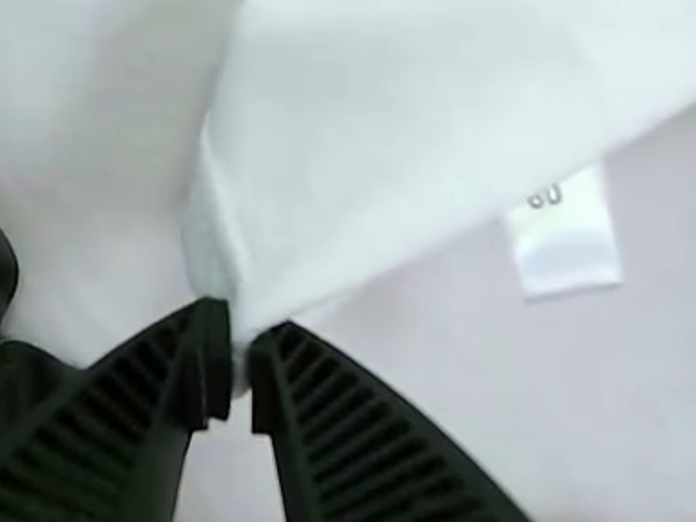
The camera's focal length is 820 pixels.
Guess how far pixel x=294, y=328 is from the lens. Roughly is fine.
Answer:
13 centimetres
closer to camera: pixel x=241, y=154 or pixel x=687, y=435?
Answer:
Pixel x=241, y=154
Is pixel x=521, y=415 in excess of 40 centimetres from the lens?
Answer:
No
Which is the far one, pixel x=555, y=113 or pixel x=231, y=466?
Answer:
Pixel x=231, y=466
Pixel x=180, y=154 is how far from the camera? Roughly is fine.
Answer:
17 centimetres
Say how far pixel x=231, y=466 is from pixel x=687, y=435. Roughly is fine.
Answer:
11 centimetres
How much is the distance from pixel x=180, y=154 to pixel x=521, y=415? Roughly is fine.
Answer:
10 centimetres
